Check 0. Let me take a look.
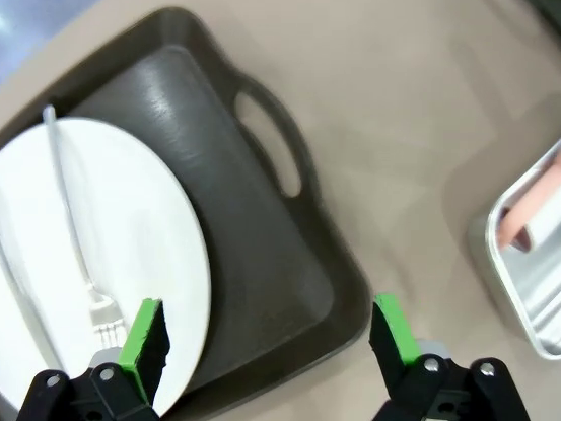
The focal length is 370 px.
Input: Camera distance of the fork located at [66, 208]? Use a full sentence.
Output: Seen from the camera, the fork located at [66, 208] lies at a depth of 24.2 centimetres.
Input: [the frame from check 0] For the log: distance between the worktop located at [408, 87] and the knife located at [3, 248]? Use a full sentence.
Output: The direct distance between the worktop located at [408, 87] and the knife located at [3, 248] works out to 35.5 centimetres.
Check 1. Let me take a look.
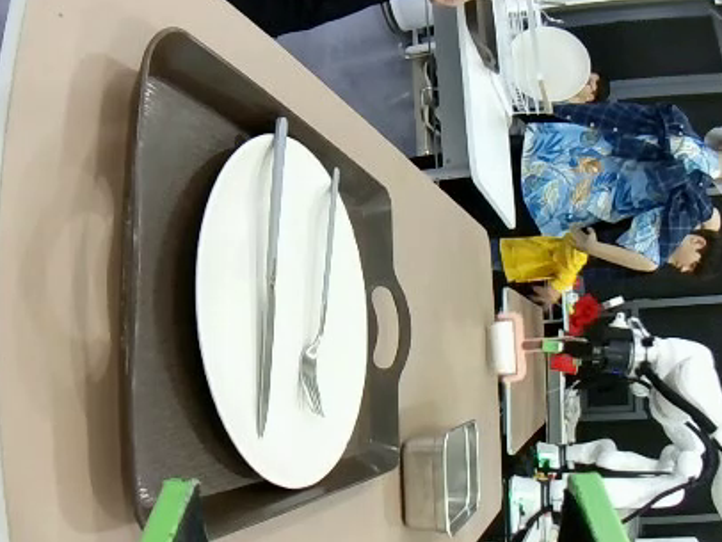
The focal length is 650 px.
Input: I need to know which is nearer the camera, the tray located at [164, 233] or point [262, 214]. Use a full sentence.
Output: Of point [262, 214] and the tray located at [164, 233], the one nearer the lens is the tray located at [164, 233].
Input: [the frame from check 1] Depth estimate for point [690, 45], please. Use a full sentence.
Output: The z-distance from the camera to point [690, 45] is 443.2 centimetres.
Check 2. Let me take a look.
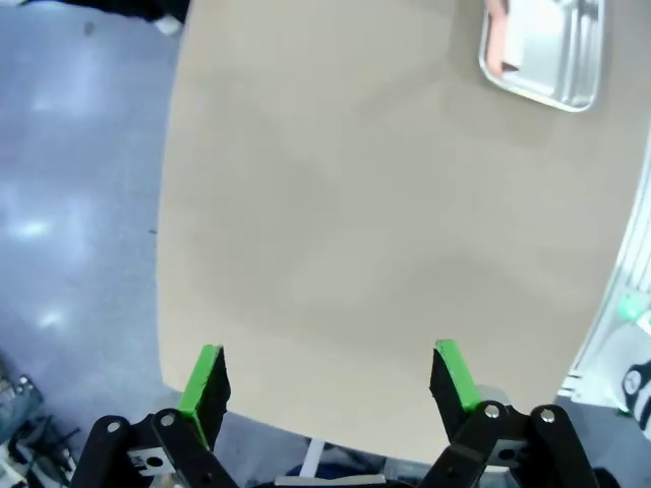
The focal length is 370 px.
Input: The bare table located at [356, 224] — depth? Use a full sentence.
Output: Relative to the camera, the bare table located at [356, 224] sits at a depth of 41.6 centimetres.
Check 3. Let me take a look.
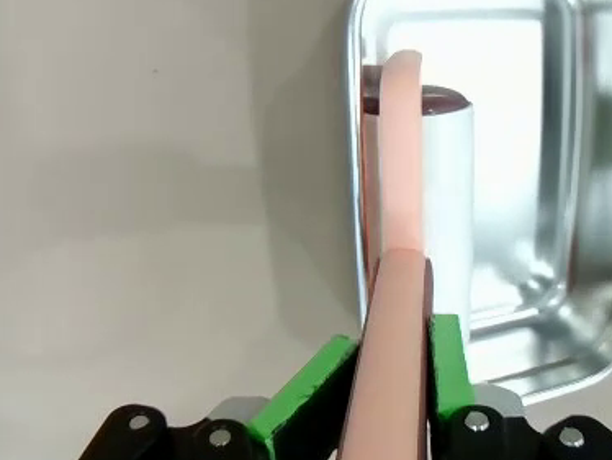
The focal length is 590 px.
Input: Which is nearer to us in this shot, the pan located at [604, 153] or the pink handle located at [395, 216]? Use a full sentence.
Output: Checking the pan located at [604, 153] against the pink handle located at [395, 216], the one with less depth is the pink handle.
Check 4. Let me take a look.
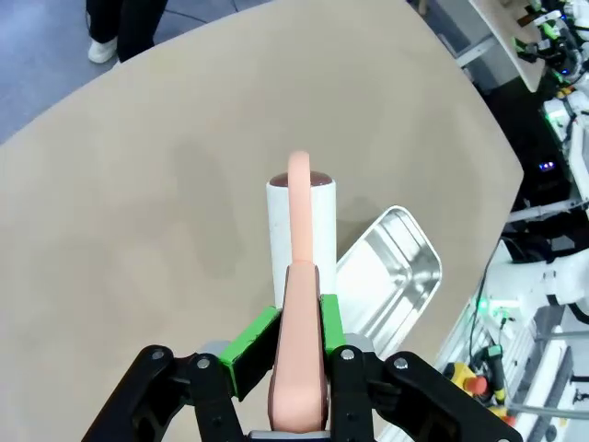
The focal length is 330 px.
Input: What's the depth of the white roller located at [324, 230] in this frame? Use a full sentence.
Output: Relative to the camera, the white roller located at [324, 230] sits at a depth of 19.2 centimetres.
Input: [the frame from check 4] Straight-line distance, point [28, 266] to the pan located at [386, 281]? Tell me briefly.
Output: Straight-line distance, point [28, 266] to the pan located at [386, 281]: 43.8 centimetres.
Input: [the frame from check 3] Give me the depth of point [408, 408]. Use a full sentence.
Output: Point [408, 408] is at a depth of 11.3 centimetres.
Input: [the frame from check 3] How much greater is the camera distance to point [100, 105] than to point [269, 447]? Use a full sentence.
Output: Along the optical axis, point [100, 105] is offset behind point [269, 447] by 11.5 centimetres.
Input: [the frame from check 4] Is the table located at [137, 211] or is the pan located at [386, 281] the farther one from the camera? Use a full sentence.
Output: Of the table located at [137, 211] and the pan located at [386, 281], the one with the larger depth is the pan.
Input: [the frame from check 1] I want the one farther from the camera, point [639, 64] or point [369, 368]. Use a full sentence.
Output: Between point [639, 64] and point [369, 368], the one lying at greater depth is point [639, 64].
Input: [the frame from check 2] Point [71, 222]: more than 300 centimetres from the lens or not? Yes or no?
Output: No.
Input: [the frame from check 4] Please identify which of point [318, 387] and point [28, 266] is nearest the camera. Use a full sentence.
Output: Of point [318, 387] and point [28, 266], the one in front from the camera's view is point [318, 387].
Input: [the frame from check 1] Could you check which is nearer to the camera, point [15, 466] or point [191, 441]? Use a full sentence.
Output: Looking at point [15, 466] and point [191, 441], what sits nearer the lens is point [15, 466].
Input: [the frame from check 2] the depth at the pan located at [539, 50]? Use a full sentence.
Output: The camera sees the pan located at [539, 50] at a depth of 31.7 centimetres.
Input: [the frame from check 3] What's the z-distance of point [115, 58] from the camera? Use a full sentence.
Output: Relative to the camera, point [115, 58] sits at a depth of 21.6 centimetres.
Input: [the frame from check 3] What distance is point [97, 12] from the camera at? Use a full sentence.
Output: From the lens, point [97, 12] is about 20.8 centimetres away.
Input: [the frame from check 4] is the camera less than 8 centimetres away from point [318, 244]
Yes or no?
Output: No.
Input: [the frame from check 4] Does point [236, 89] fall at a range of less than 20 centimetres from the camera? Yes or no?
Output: No.
